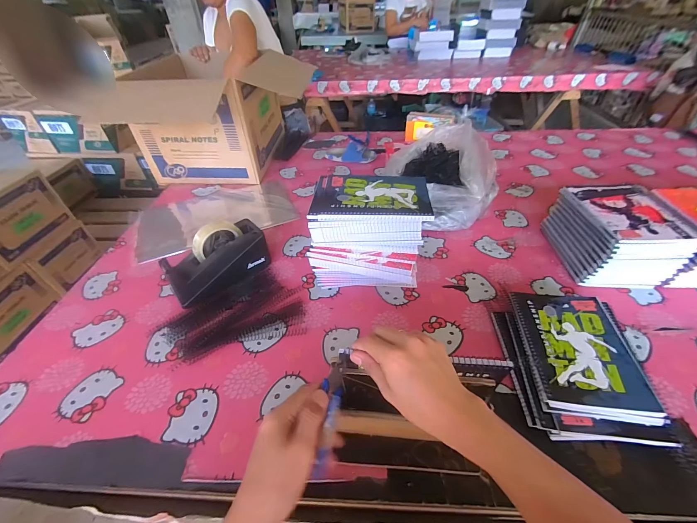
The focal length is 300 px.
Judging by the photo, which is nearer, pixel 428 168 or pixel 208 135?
pixel 428 168

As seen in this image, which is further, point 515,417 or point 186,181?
point 186,181

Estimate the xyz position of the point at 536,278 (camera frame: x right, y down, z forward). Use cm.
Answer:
(40.2, 3.7, 64.8)

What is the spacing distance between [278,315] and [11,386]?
1.450 feet

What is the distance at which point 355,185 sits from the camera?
594mm

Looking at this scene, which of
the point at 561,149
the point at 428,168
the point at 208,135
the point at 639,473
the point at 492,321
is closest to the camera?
the point at 639,473

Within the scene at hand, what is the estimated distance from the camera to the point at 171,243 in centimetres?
79.7

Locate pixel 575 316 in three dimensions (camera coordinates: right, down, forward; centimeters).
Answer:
(38.5, 9.3, 51.5)

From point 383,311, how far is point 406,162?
406mm

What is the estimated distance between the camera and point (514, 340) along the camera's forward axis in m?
0.52

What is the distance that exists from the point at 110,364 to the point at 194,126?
2.175 ft

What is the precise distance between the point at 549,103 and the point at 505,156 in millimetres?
1652

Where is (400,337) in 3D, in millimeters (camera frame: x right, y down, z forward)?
(53, 77, 308)

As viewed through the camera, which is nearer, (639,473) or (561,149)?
(639,473)

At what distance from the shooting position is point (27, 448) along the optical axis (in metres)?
0.43

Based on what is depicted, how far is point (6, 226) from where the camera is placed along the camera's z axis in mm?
1384

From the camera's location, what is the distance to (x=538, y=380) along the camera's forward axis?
0.43 m

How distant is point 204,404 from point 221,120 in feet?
2.38

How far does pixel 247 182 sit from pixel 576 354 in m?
0.93

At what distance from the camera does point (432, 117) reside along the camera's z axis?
109.0 centimetres

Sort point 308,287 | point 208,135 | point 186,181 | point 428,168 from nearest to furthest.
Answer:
point 308,287
point 428,168
point 208,135
point 186,181

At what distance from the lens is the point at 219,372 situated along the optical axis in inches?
19.80

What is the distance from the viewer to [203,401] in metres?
0.47
